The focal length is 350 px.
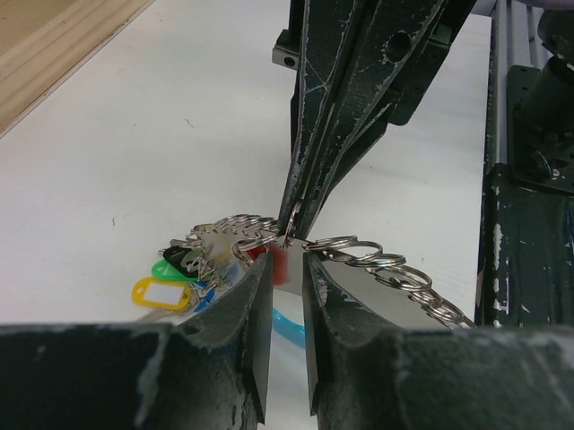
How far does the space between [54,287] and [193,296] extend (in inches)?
4.36

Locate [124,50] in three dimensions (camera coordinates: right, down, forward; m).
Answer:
(-0.222, -0.216, 0.456)

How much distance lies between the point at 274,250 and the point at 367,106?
0.071 m

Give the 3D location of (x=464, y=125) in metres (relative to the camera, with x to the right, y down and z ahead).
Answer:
(0.189, -0.098, 0.384)

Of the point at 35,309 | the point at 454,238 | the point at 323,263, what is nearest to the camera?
the point at 323,263

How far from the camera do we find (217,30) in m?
0.488

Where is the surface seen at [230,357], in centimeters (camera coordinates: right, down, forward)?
(-0.8, 1.7, 4.2)

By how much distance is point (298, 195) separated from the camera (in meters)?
0.140

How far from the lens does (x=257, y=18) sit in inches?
20.06

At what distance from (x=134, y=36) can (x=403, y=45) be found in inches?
18.88

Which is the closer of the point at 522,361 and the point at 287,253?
the point at 522,361

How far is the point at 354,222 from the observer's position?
309 mm

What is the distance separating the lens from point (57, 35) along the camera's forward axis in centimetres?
39.6

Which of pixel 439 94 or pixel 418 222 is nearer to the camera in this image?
pixel 418 222

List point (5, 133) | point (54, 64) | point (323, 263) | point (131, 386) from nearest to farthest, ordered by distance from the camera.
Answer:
point (131, 386) → point (323, 263) → point (5, 133) → point (54, 64)

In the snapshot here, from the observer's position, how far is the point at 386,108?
158mm

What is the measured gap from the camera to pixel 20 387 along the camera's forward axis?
30 millimetres

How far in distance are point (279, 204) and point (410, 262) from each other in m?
0.123

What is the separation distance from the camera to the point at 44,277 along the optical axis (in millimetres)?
275

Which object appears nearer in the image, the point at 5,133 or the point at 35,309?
the point at 35,309

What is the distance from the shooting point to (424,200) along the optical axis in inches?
12.76

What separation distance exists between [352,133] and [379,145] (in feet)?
0.817

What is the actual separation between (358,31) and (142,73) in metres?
0.391
